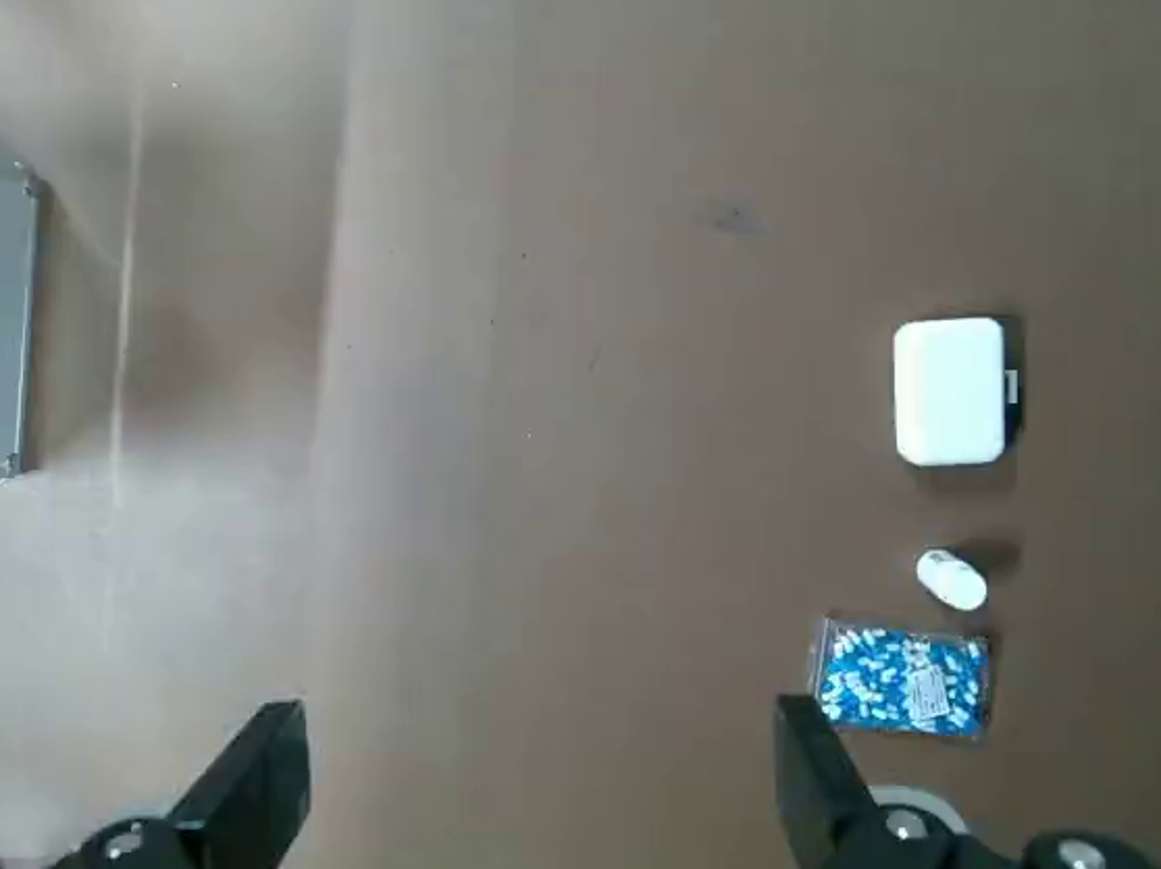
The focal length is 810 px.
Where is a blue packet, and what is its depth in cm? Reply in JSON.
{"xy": [876, 678], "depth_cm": 64.4}
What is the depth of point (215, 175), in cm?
62.4
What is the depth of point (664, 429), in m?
0.637
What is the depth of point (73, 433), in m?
0.648
